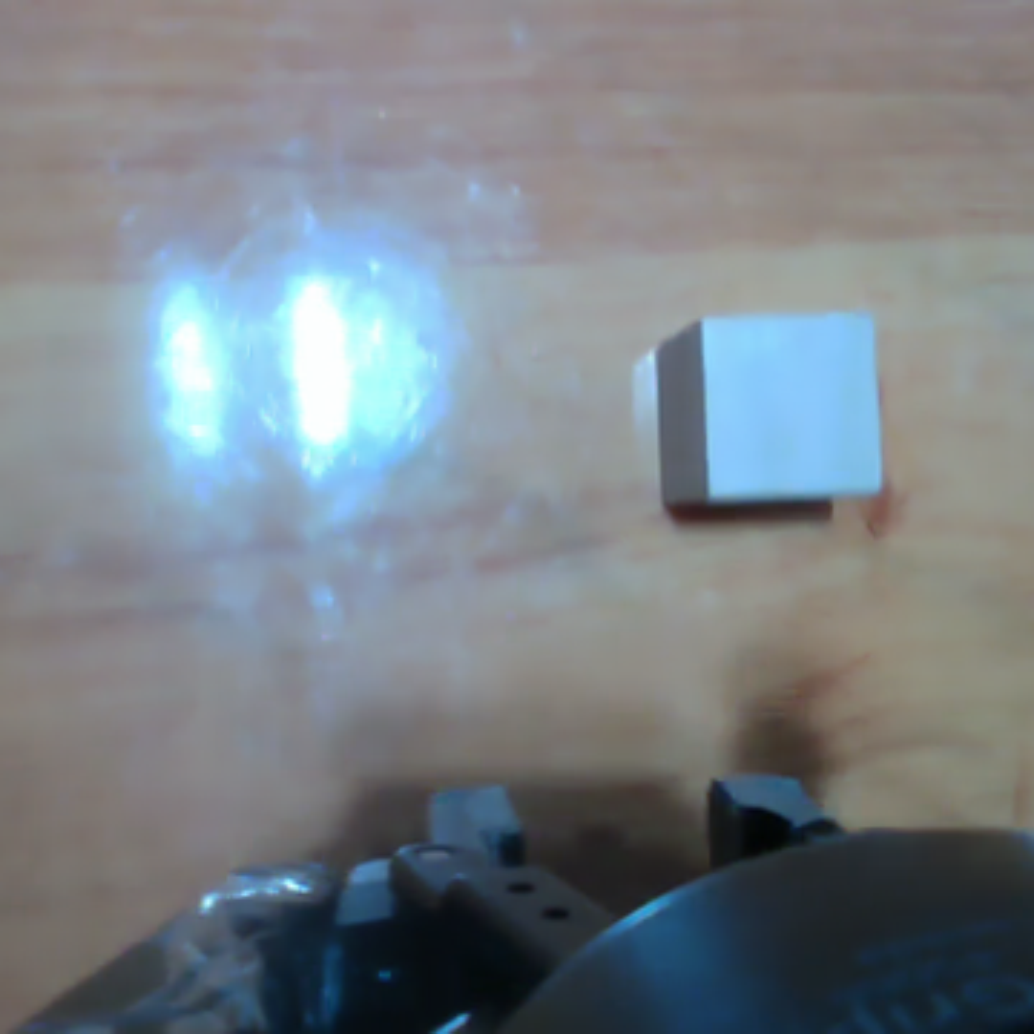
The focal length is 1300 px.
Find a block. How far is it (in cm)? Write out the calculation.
Location: (765, 377)
Endpoints: (660, 413), (878, 404)
Size in the image = sqrt((878 - 660)^2 + (413 - 404)^2) = 218 px
Real size: about 6.2 cm
Depth = focal length * real size / size in the image = 1300 * 6.2 / 218 = 37.0 cm
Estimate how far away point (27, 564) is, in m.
0.402
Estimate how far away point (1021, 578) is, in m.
0.414
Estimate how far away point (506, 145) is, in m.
0.412
